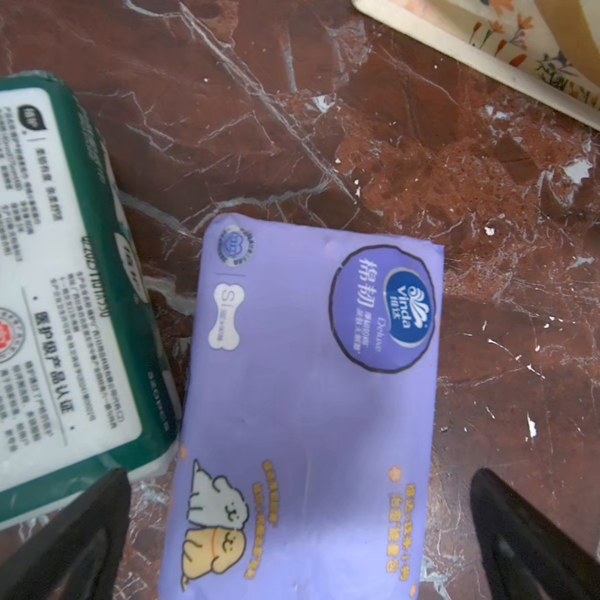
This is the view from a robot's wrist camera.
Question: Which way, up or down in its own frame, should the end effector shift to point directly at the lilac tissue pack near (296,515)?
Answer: down

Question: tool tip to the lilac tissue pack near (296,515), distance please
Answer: 29 millimeters

